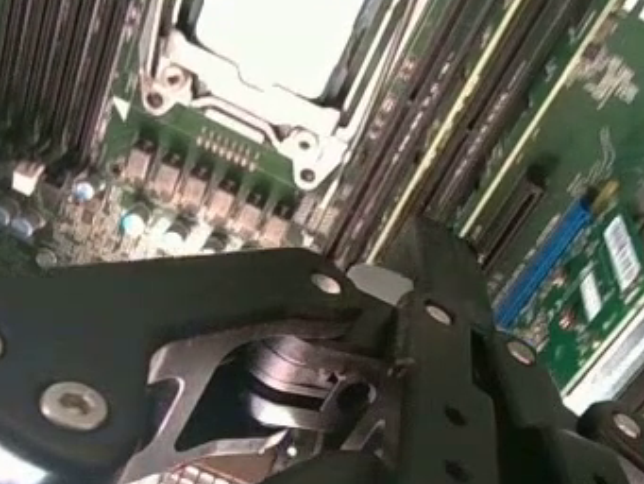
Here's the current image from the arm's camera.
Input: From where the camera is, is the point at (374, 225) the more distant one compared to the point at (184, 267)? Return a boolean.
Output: True
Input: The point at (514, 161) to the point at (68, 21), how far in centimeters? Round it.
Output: 15 centimeters.
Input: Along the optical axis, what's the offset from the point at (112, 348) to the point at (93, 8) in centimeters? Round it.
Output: 16 centimeters.
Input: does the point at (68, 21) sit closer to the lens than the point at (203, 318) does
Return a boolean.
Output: False
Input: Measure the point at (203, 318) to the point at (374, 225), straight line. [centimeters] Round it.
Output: 17 centimeters.
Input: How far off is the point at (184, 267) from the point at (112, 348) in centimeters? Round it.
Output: 2 centimeters.
